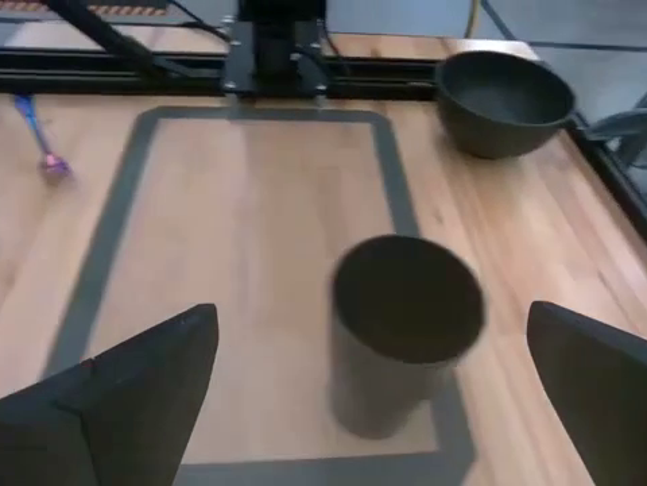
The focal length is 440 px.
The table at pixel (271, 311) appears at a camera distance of 34.8cm.
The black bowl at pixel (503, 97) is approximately 14.5cm in width.
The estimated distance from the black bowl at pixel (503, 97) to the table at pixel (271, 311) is 38.1cm.
